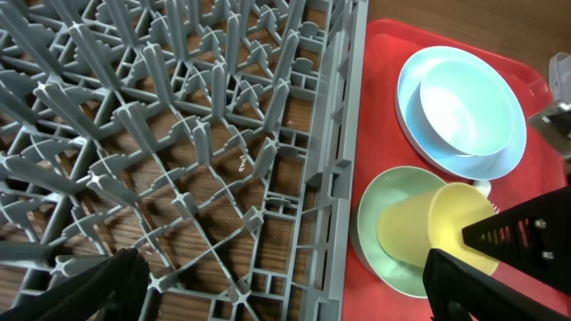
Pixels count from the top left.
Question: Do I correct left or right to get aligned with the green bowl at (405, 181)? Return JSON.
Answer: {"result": "right"}

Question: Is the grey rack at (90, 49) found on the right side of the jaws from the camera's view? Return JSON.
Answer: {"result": false}

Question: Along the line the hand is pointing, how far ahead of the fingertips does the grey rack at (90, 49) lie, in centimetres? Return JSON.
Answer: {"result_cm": 17.0}

